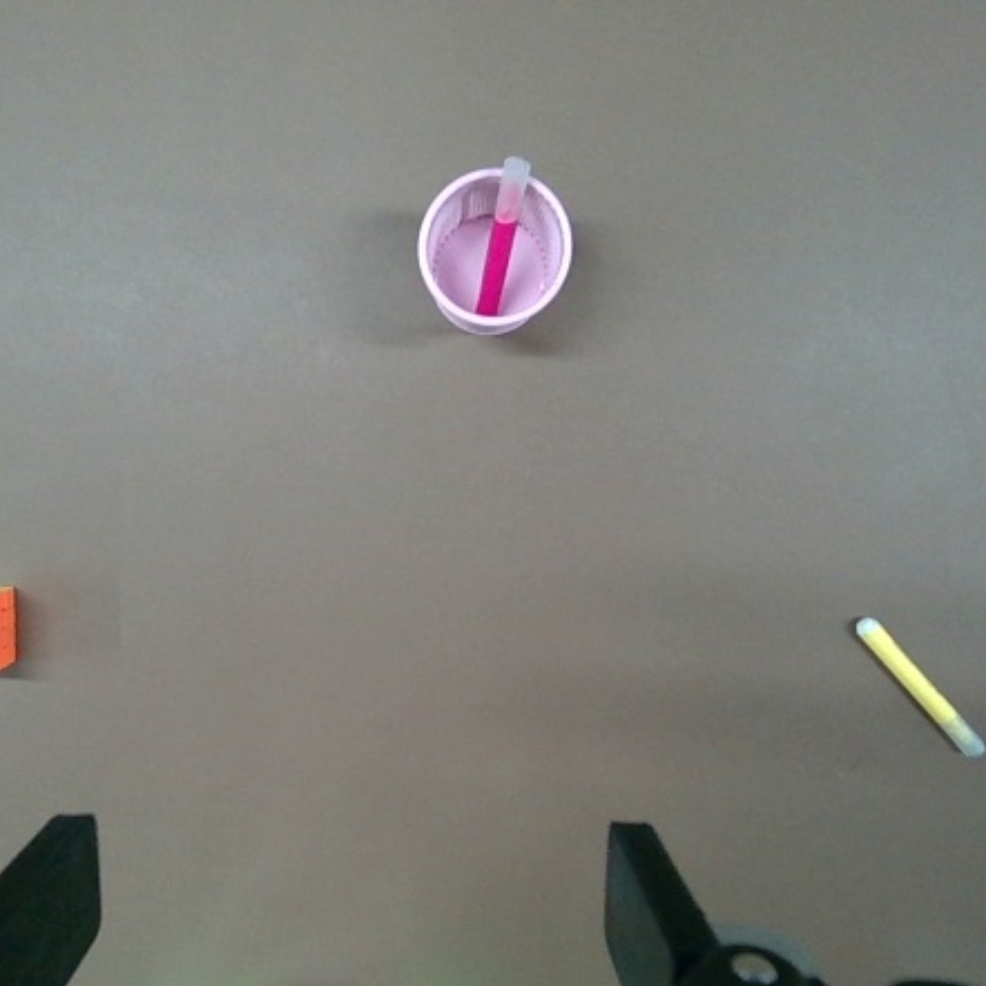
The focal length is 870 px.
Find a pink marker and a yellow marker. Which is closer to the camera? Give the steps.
Pink marker: at (518, 172), depth ≈ 48.7 cm
Yellow marker: at (871, 630), depth ≈ 61.5 cm
Depths: 48.7 < 61.5
Closer to the camera: pink marker
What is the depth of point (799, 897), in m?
0.657
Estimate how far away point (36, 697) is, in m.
0.663
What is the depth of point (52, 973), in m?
0.130
